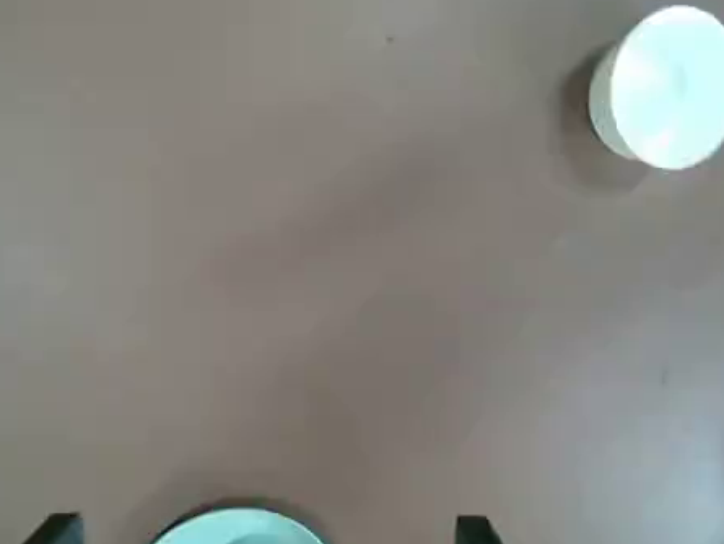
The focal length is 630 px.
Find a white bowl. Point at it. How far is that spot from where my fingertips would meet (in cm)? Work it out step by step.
Where the fingertips would meet: at (273, 525), depth ≈ 15.6 cm
White bowl: at (669, 85), depth ≈ 53.5 cm
Ahead = object depth - fingertip depth = 53.5 - 15.6 = 37.9 cm
Right of the fingertips ≈ 31.8 cm
Down from the fingertips ≈ -25.1 cm
Straight-line distance = √(ahead² + right² + down²) = √(37.9² + 31.8² + (-25.1)²) = 55.5 cm
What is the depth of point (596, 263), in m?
0.56
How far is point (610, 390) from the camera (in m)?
0.58
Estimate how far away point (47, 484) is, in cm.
49.3
